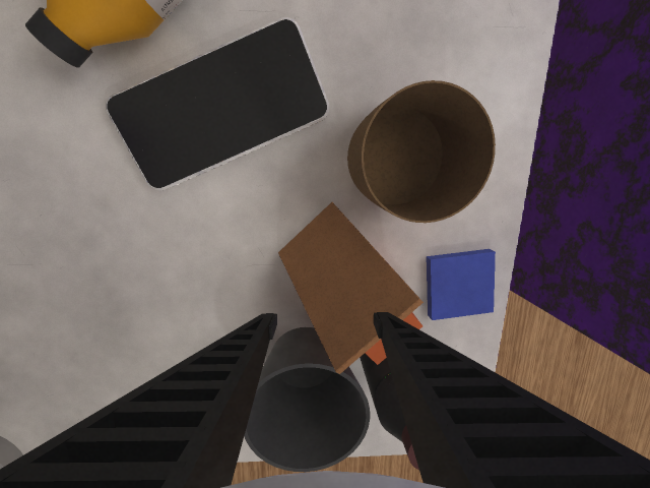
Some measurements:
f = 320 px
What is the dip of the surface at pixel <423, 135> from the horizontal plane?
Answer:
approx. 0 deg
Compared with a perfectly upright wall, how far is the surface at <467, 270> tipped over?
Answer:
approx. 90 deg
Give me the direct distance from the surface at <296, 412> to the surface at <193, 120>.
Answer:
approx. 251 millimeters
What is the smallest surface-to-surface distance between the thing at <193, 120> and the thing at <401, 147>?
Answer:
approx. 24 millimeters
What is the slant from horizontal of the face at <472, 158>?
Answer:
approx. 89 deg
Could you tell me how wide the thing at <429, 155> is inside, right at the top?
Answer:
approx. 80 millimeters
